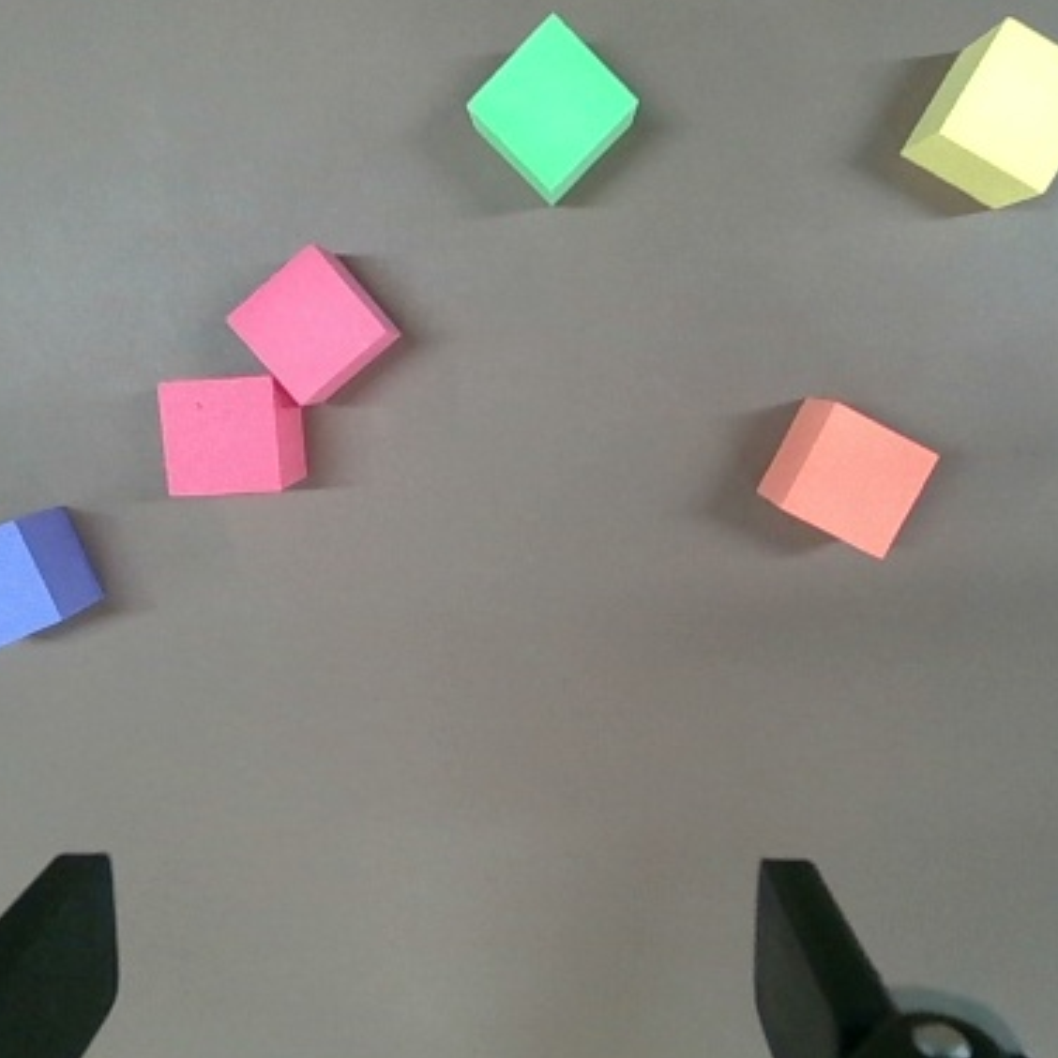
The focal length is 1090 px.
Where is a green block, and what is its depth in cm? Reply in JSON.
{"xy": [555, 105], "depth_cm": 53.6}
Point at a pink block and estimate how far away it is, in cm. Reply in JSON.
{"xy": [310, 322], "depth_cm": 55.7}
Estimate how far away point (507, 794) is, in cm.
65.0
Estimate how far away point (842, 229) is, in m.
0.597
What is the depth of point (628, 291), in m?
0.606
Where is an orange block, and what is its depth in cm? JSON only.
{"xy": [848, 471], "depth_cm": 55.4}
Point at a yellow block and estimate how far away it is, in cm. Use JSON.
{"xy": [1011, 111], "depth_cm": 52.7}
